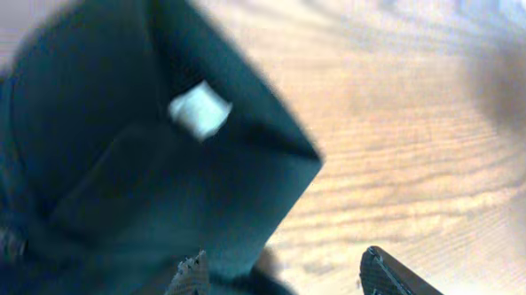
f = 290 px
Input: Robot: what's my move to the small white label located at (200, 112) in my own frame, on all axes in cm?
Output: left: 6.0 cm; up: 1.3 cm; forward: 12.5 cm
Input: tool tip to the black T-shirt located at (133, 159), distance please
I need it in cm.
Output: ~12.7 cm
